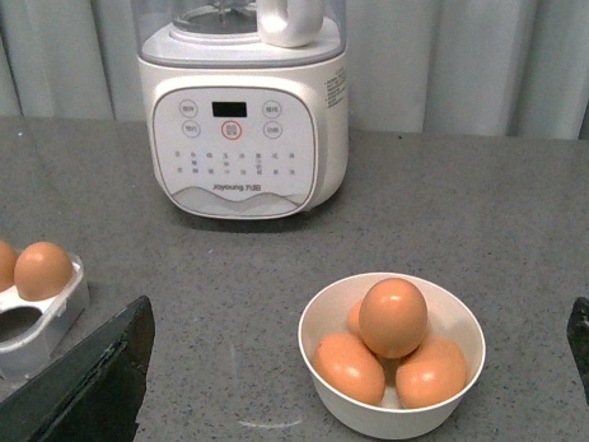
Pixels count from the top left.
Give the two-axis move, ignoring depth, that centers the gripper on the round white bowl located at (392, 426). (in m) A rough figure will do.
Right 0.04 m, down 0.19 m.
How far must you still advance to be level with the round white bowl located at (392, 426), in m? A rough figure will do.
~0.11 m.
